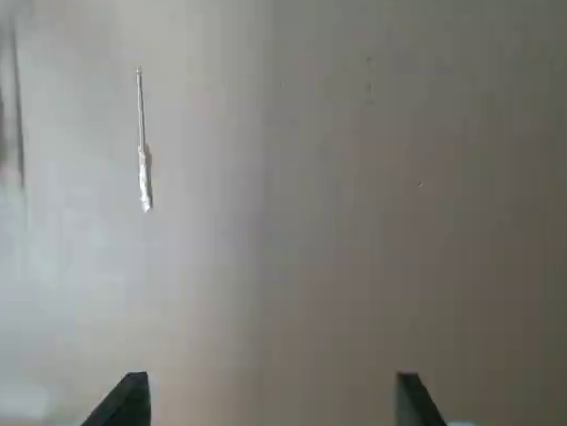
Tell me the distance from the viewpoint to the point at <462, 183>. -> About 55.9 cm.
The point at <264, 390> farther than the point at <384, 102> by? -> About 8.5 cm.
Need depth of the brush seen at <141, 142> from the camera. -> About 60.2 cm.
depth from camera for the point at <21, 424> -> About 70.4 cm.
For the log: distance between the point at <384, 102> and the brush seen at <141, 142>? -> About 34.1 cm.
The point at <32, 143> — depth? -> About 62.2 cm.
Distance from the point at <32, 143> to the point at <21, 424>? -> About 47.3 cm.
